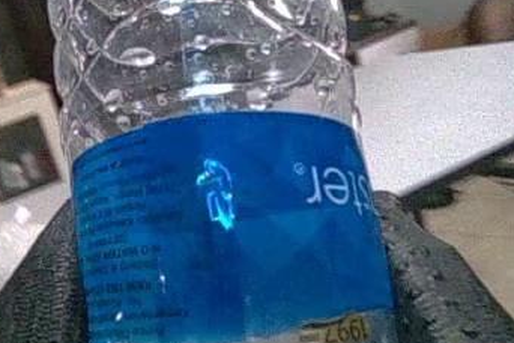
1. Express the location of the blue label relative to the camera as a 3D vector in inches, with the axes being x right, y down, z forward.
0.2, 0.2, 2.6
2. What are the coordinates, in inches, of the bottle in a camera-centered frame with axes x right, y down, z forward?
0.1, 0.1, 2.6
